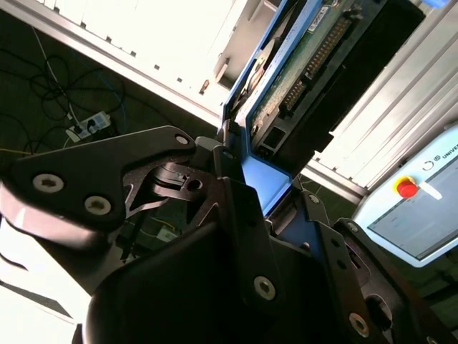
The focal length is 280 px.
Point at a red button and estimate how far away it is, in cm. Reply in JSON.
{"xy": [408, 189], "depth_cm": 47.7}
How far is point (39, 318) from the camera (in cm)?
30.8
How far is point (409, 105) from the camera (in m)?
0.46
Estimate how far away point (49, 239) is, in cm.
6.6
